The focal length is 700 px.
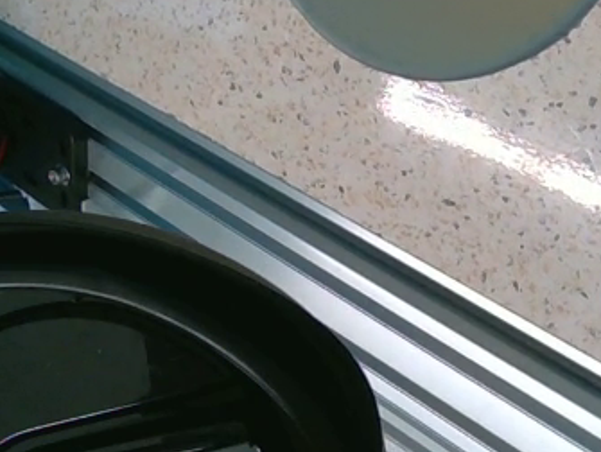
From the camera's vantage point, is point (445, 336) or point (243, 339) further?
point (445, 336)

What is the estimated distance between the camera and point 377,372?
340 mm

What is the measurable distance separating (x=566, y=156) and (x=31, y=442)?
199 millimetres

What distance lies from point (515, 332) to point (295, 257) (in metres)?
0.116

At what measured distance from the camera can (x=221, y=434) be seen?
9.6 cm

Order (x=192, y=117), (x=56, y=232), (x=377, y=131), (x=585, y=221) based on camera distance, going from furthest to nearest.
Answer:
(x=192, y=117), (x=377, y=131), (x=585, y=221), (x=56, y=232)

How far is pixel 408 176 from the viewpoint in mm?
287

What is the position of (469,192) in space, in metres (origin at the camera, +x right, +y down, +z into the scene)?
(0.066, -0.013, 0.271)

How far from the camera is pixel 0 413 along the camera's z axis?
10.1 centimetres

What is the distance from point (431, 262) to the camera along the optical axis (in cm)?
29.4

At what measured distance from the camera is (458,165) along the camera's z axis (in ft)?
0.886

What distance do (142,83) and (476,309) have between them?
8.22 inches

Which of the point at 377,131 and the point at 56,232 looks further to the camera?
the point at 377,131

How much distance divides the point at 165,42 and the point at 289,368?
299mm

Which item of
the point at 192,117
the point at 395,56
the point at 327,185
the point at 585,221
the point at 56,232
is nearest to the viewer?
the point at 56,232

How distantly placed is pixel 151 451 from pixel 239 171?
25.9 centimetres

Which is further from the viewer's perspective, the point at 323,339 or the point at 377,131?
the point at 377,131

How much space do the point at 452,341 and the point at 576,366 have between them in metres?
0.054

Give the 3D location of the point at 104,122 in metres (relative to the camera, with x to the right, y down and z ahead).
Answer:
(-0.110, -0.059, 0.410)

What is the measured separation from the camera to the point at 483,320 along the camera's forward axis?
288 millimetres

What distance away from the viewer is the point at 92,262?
8.2cm

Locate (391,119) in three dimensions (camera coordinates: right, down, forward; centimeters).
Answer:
(3.7, -4.3, 28.3)

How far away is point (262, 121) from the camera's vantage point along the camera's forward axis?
0.329m
